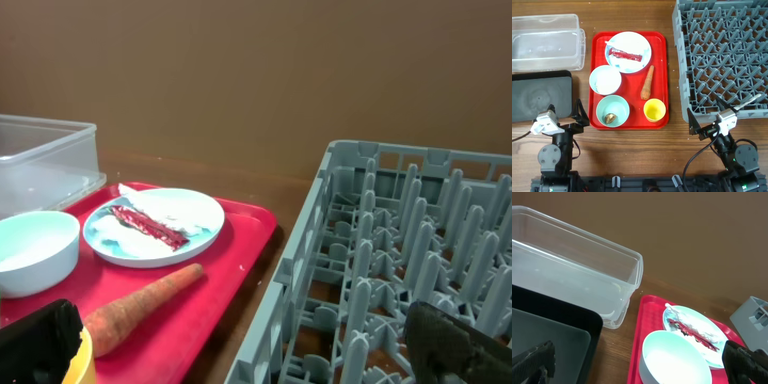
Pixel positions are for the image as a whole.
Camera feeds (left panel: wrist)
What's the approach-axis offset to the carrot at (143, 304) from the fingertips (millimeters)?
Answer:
Roughly 173 mm.
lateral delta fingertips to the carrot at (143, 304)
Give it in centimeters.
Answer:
Left by 9.0 cm.
